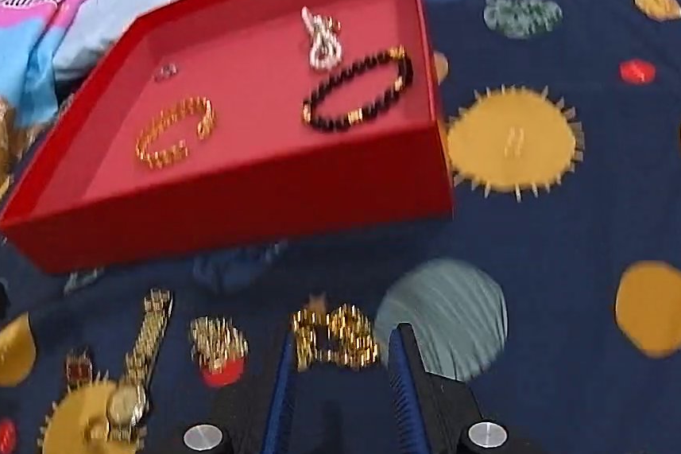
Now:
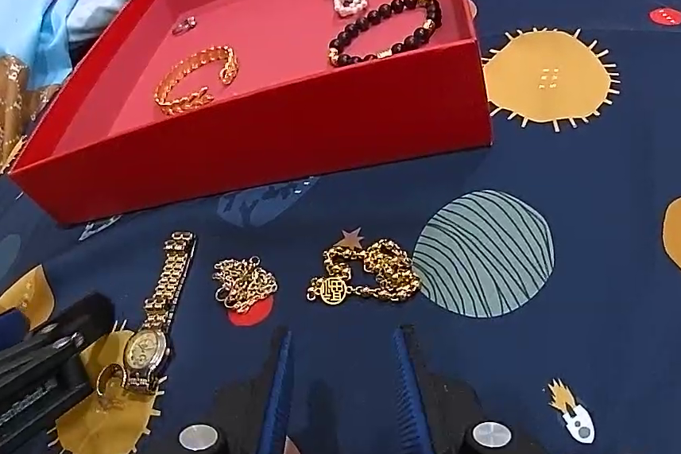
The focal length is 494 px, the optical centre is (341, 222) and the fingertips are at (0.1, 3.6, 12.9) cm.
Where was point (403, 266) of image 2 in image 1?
[364, 332]
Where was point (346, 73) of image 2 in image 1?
[315, 143]
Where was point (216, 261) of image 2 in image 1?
[192, 319]
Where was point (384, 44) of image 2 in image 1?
[355, 104]
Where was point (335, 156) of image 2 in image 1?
[304, 221]
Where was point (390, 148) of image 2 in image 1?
[355, 216]
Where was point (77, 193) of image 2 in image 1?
[61, 244]
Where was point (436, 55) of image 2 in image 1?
[396, 134]
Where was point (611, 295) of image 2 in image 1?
[561, 365]
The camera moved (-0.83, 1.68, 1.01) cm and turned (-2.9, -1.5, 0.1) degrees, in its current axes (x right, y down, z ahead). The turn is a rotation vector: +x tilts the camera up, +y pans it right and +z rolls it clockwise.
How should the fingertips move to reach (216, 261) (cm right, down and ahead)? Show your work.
Match in image 1: (192, 319)
Lens distortion: too large to triangulate
Depth ≈ 20.6 cm
Right of the camera = (x - centre x) · depth / focal length = (216 - 341) · 20.6 / 494 = -5.2 cm
Down from the camera = (y - centre y) · depth / focal length = (261 - 222) · 20.6 / 494 = 1.6 cm
Offset = (right, down, depth) - fingertips = (-5.2, 1.6, 20.6) - (0.1, 3.6, 12.9) = (-5.3, -2.0, 7.7) cm
Between the fingers? no
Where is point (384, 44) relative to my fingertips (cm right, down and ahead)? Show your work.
Match in image 1: (355, 104)
Lens distortion: too large to triangulate
Depth ≈ 25.7 cm
Right of the camera ≈ 2.4 cm
Down from the camera ≈ -9.7 cm
Offset = (right, down, depth) - fingertips = (2.4, -9.7, 25.7) - (0.1, 3.6, 12.9) = (2.3, -13.3, 12.8) cm
Between the fingers? no
